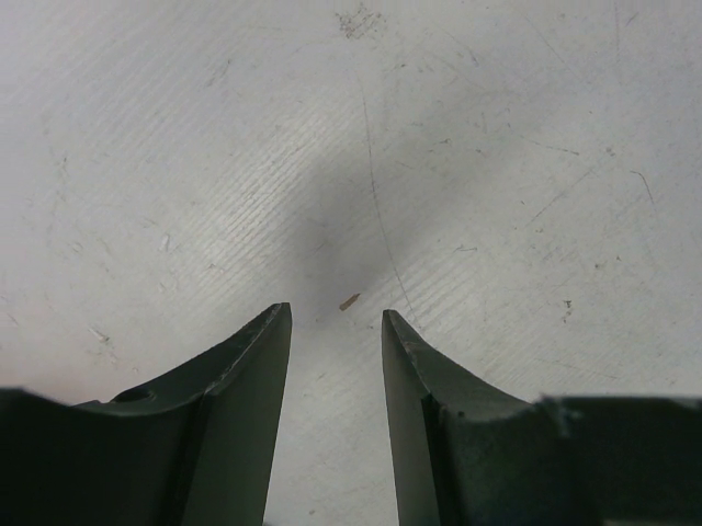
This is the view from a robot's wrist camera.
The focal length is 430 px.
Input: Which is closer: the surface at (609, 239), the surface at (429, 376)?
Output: the surface at (429, 376)
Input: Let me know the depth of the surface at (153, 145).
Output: roughly 19.9 cm
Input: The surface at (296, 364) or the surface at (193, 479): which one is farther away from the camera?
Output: the surface at (296, 364)
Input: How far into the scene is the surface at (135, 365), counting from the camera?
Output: roughly 21.9 cm
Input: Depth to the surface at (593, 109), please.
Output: roughly 20.2 cm
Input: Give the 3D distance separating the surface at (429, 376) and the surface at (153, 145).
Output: roughly 17.4 cm
